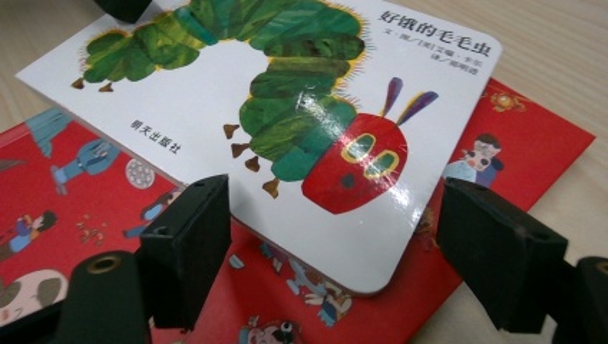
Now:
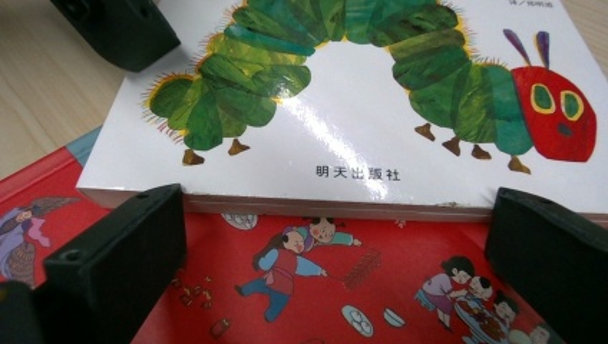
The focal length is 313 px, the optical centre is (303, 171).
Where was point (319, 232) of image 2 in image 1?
hidden
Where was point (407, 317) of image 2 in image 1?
[248, 262]
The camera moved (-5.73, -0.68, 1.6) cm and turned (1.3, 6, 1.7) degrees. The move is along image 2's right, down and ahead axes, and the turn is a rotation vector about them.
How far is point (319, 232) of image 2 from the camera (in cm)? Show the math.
Same point in image 1: hidden, so can't triangulate
Estimated depth ≈ 9.8 cm
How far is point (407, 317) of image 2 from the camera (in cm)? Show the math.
Same point in image 1: (248, 262)
Lens distortion: small
With the camera's turn undone = (248, 262) rotated by (-1.3, -6, -1.7) degrees = (216, 274)
Parallax in x = 216 - 407 = -191 px
Pixels from centre = 216 - 303 = -87 px
Depth = (focal length × move right - pixels from centre × move ahead) / parallax = (313 × (-5.73) - (-87) × 1.6) / (-191) = (-1793.49 - (-139.2)) / (-191) = -1654.29 / (-191) = 8.7 cm
